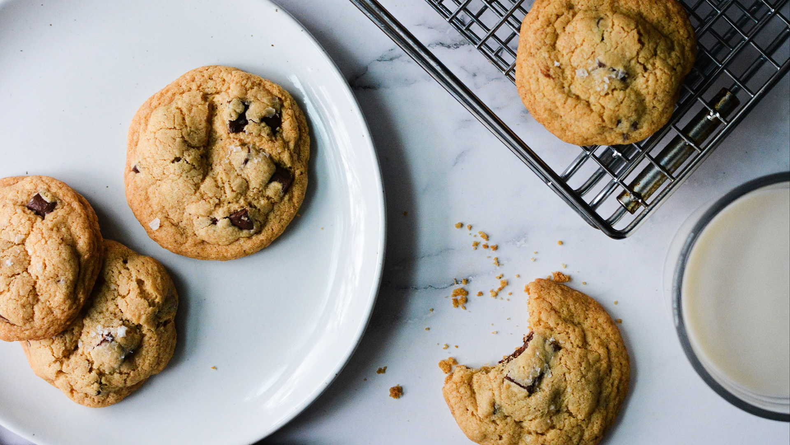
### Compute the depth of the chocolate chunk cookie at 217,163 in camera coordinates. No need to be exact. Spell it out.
two hundred fifty-three millimetres

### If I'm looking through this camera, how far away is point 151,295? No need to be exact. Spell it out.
two hundred fifty-four millimetres

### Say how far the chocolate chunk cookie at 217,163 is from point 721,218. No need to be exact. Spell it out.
two hundred one millimetres

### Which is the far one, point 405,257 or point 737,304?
point 405,257

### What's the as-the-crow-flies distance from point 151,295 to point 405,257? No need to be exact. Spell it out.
one hundred twelve millimetres

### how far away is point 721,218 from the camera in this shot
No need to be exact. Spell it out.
two hundred twenty-seven millimetres

